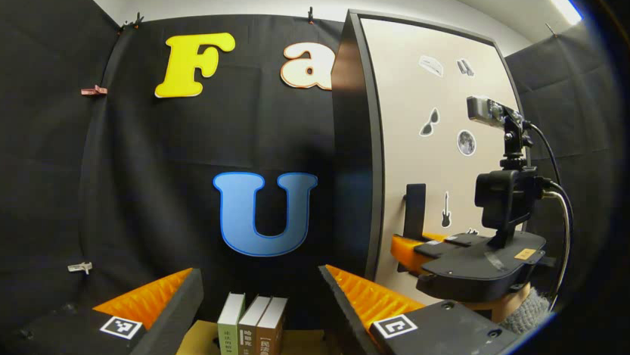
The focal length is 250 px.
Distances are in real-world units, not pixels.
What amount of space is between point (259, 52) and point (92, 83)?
0.671 meters

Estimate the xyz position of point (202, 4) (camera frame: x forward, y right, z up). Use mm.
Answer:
(839, -514, 1008)

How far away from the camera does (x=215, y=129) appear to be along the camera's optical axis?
73.3 cm

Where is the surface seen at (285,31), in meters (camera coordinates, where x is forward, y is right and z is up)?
(0.837, -0.087, 0.687)

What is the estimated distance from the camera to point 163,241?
668 millimetres

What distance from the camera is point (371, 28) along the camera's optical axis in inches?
14.84

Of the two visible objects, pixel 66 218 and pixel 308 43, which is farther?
pixel 308 43

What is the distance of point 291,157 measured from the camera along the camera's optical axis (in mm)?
805

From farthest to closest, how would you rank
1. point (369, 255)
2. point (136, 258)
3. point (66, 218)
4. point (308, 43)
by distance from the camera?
point (308, 43) → point (136, 258) → point (66, 218) → point (369, 255)

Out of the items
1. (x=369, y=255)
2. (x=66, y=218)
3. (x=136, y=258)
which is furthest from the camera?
(x=136, y=258)

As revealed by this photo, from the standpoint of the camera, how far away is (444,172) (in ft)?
1.202

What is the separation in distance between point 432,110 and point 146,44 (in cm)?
104.7

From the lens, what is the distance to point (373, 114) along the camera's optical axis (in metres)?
0.368

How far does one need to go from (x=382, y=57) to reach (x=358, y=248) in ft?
1.259

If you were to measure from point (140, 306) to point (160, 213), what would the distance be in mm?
722

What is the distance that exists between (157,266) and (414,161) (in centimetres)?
83.8

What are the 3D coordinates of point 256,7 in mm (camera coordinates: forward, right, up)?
(898, -234, 956)

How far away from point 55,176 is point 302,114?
87.4 cm

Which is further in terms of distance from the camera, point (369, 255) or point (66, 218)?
point (66, 218)

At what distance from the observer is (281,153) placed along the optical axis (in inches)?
31.39

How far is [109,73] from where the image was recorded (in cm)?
60.2

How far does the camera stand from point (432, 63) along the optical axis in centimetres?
37.2

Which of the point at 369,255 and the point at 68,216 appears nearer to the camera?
the point at 369,255
